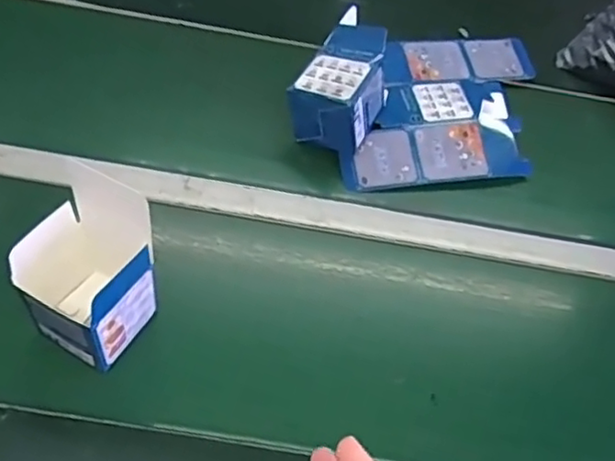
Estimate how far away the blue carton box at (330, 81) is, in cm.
77.9
